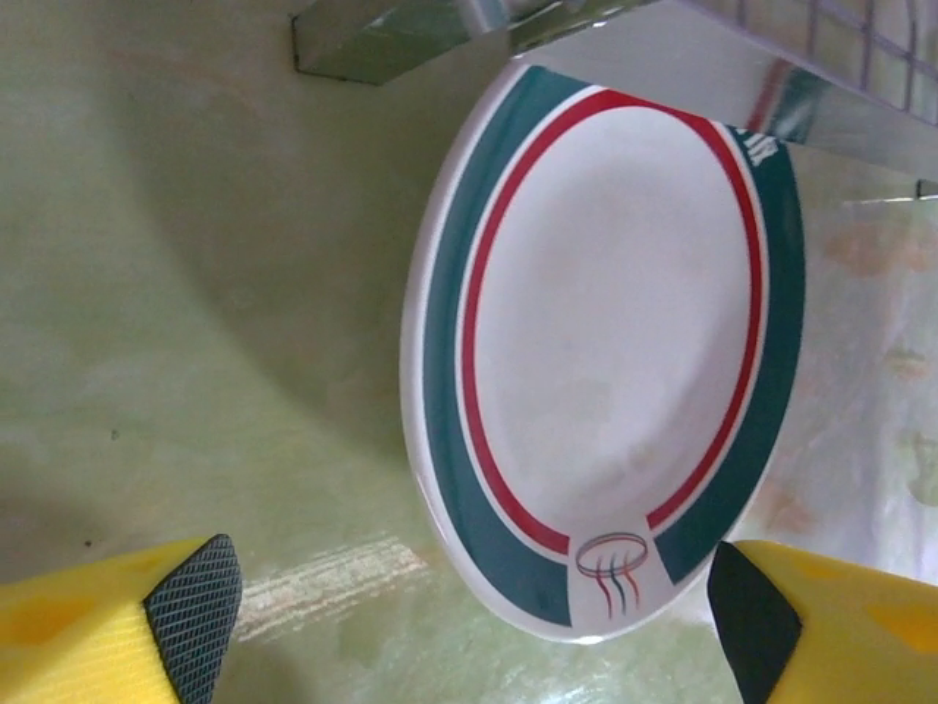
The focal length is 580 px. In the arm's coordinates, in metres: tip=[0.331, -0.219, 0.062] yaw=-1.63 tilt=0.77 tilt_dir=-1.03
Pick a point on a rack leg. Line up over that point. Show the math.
Rack leg: pixel (383, 35)
Where the gripper would land: (347, 462)
Offset right in the picture ≈ -0.007 m (measured parallel to the ground, though from here the point appears right of the landing spot)
Offset up in the picture ≈ 0.083 m
Picture right, in the arm's axes = (cos(yaw), sin(yaw)) = (cos(-1.63), sin(-1.63)) = (-0.059, -0.998)
Picture up, in the arm's axes = (-sin(yaw), cos(yaw)) = (0.998, -0.059)
Move = offset right × picture right + offset up × picture up = -0.007 × (-0.059, -0.998) + 0.083 × (0.998, -0.059) = (0.083, 0.002) m
New position = tip + move = (0.331, -0.219) + (0.083, 0.002) = (0.414, -0.217) m
Length of the move = √(0.083² + 0.002²) = 0.083 m
Lined up already (within 0.02 m)? 0.083 ≥ 0.02, so no
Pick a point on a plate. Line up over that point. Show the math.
Plate: pixel (616, 354)
Where the gripper would land: (347, 462)
Offset right in the picture ≈ 0.090 m
Offset up in the picture ≈ 0.020 m
Picture right, in the arm's axes = (cos(yaw), sin(yaw)) = (cos(-1.63), sin(-1.63)) = (-0.059, -0.998)
Picture up, in the arm's axes = (-sin(yaw), cos(yaw)) = (0.998, -0.059)
Move = offset right × picture right + offset up × picture up = 0.090 × (-0.059, -0.998) + 0.020 × (0.998, -0.059) = (0.015, -0.091) m
New position = tip + move = (0.331, -0.219) + (0.015, -0.091) = (0.346, -0.310) m
Length of the move = √(0.015² + (-0.091)²) = 0.092 m
Lined up already (within 0.02 m)? 0.092 ≥ 0.02, so no
